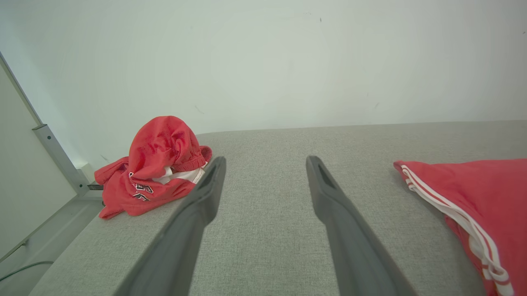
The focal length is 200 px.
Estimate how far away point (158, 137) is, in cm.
30.5
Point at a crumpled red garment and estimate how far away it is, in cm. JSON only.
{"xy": [158, 165], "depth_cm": 27.4}
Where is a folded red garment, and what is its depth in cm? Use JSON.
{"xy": [473, 193], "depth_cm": 22.7}
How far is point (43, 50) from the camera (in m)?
0.640
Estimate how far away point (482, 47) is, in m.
0.525
